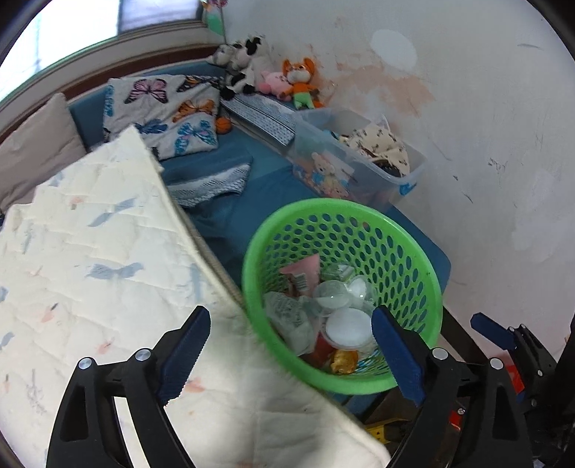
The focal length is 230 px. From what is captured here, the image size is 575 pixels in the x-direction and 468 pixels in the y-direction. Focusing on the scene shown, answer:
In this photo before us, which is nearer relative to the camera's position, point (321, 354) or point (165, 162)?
point (321, 354)

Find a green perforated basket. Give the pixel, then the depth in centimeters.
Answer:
(419,262), 30.3 centimeters

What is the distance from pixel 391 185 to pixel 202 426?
2.111ft

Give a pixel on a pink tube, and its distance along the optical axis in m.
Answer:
[305, 269], 0.390 m

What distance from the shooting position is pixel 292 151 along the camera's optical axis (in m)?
0.89

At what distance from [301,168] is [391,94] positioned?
45.8cm

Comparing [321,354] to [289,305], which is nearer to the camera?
[321,354]

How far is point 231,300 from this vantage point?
224mm

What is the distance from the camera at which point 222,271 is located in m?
0.26

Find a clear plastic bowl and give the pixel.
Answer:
(331, 293)

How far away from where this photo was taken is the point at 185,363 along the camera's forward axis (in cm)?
7.5

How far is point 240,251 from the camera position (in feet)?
2.02

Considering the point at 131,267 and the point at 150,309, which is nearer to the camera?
the point at 150,309

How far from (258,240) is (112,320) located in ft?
0.64

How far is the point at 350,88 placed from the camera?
775 mm

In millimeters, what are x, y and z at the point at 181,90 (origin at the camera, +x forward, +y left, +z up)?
(835, 498, 685)

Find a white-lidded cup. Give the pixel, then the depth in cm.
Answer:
(347, 328), 31.7 cm

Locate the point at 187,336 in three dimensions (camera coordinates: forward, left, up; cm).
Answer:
(8.0, 4.2, -4.2)

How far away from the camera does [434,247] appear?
0.76m

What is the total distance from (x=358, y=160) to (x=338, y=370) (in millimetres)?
505

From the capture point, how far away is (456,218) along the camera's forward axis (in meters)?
0.68

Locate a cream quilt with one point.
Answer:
(87, 273)
